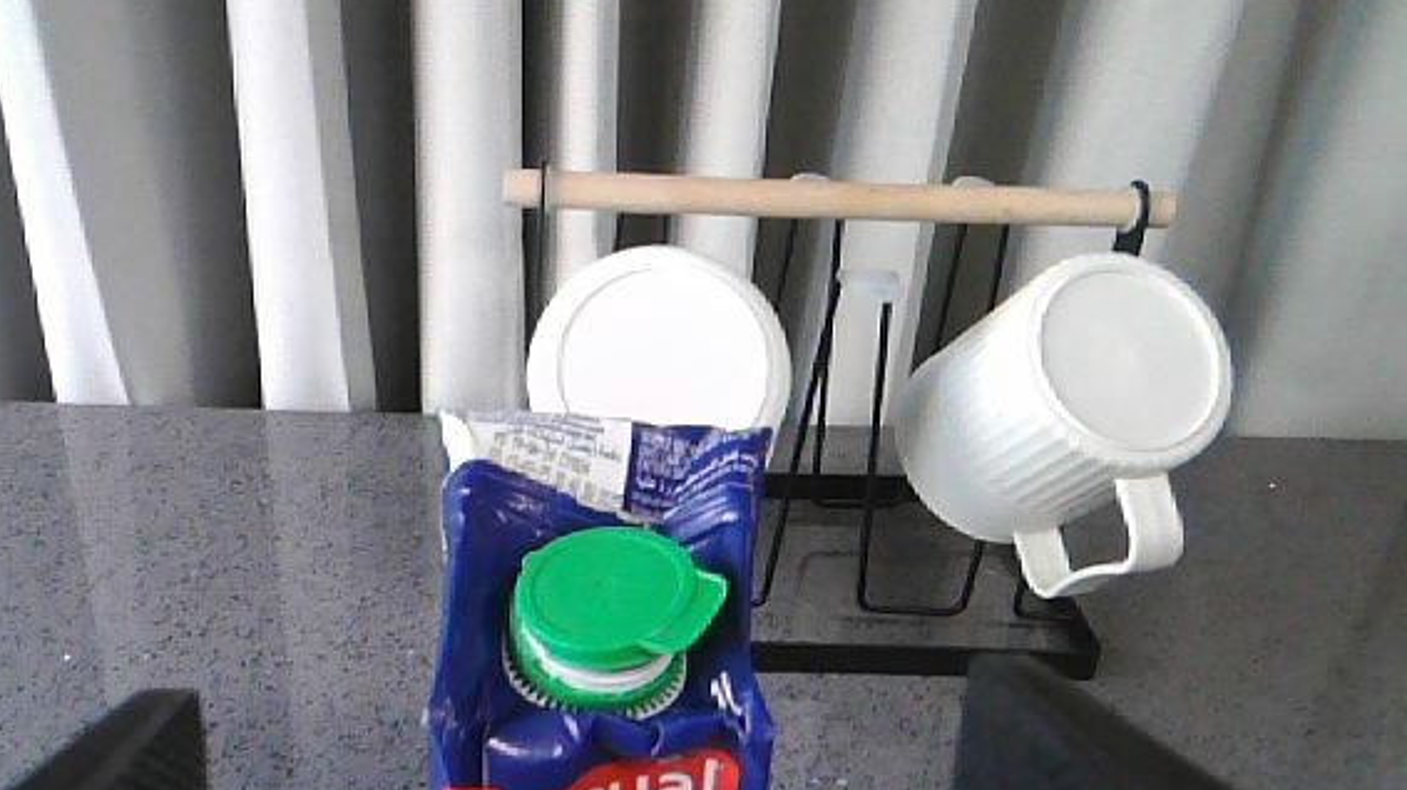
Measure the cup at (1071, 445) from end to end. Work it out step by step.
Physical span ≈ 11.2 cm
Endpoints: (961, 530), (1221, 330)
Span in the image = √((1221 - 961)² + (530 - 330)²) = 328 px
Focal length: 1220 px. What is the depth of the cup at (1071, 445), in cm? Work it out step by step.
Distance from the camera = focal length · physical span / span in the image = 1220 · 11.2 / 328 = 41.7 cm
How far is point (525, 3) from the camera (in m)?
0.522
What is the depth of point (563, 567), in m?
0.202
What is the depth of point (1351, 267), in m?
0.632
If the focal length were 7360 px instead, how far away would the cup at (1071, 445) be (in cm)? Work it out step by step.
Distance from the camera = focal length · physical span / span in the image = 7360 · 11.2 / 328 = 251.3 cm
